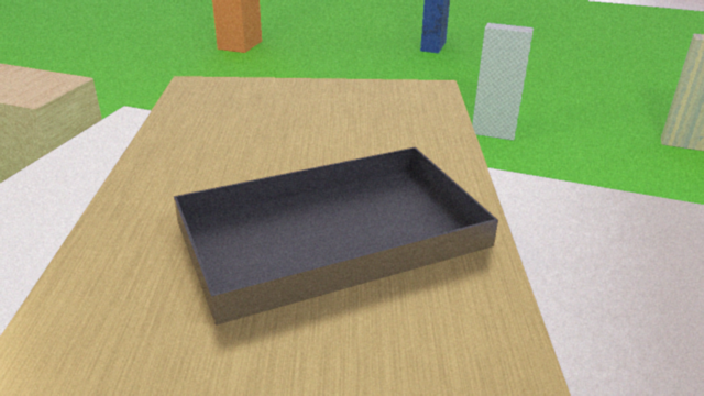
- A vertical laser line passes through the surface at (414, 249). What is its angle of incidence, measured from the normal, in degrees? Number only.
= 89
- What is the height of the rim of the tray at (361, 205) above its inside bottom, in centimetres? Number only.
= 2.6
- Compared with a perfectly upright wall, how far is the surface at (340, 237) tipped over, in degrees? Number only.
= 90
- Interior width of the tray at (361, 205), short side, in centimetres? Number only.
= 14.2
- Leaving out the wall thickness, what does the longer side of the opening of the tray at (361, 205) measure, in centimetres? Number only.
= 24.4
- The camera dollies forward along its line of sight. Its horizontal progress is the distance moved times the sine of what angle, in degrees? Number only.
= 58
